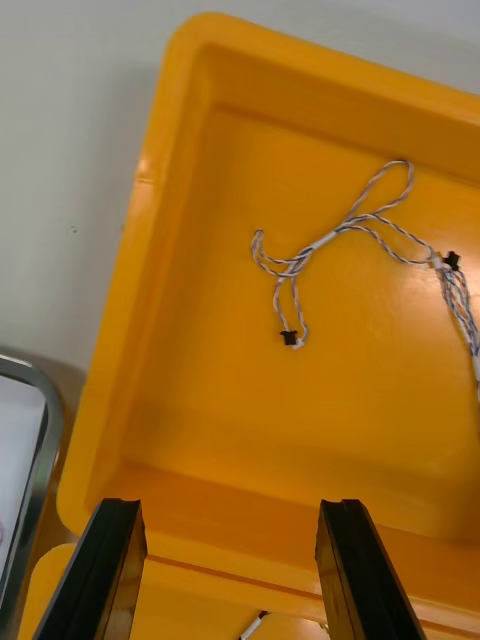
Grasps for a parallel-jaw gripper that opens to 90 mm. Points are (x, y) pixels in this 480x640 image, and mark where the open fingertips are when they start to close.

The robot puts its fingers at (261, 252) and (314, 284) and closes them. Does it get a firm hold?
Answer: No

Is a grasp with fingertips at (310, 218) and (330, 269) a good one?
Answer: Yes

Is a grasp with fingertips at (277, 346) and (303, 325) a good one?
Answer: Yes

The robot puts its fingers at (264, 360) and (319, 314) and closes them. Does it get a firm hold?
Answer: Yes

